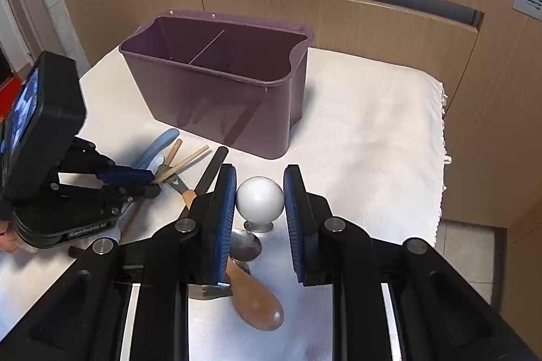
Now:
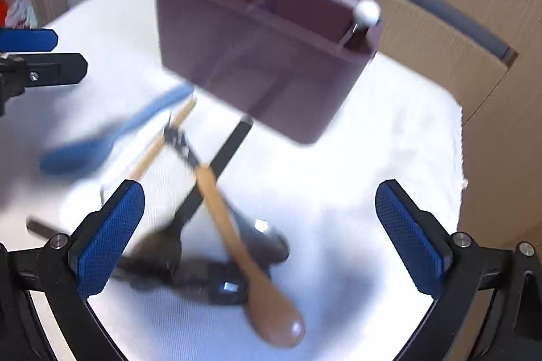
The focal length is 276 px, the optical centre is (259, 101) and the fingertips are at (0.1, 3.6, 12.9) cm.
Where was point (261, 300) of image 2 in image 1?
[241, 291]
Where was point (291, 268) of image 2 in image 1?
[267, 263]
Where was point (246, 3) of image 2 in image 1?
[197, 53]
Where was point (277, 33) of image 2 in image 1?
[215, 76]
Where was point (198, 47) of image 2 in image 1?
[169, 99]
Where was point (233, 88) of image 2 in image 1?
[208, 127]
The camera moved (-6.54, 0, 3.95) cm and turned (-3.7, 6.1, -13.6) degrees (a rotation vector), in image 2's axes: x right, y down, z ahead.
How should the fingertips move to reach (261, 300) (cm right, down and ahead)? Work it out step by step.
In image 1: (241, 291)
Lens distortion: too large to triangulate
Depth by eye: about 13.5 cm
Right of the camera: about 0.1 cm
Down from the camera: about 12.1 cm
From the fingertips = (right, down, depth) - fingertips = (0.1, 12.1, 13.5) - (0.1, 3.6, 12.9) = (0.0, 8.5, 0.6) cm
Between the fingers? no
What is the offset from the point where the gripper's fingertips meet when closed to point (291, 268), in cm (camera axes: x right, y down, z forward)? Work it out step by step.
In image 1: (267, 263)
Lens distortion: too large to triangulate
Depth by eye: about 16.0 cm
Right of the camera: about 2.1 cm
Down from the camera: about 11.3 cm
From the fingertips = (right, down, depth) - fingertips = (2.1, 11.3, 16.0) - (0.1, 3.6, 12.9) = (2.0, 7.7, 3.1) cm
Between the fingers? no
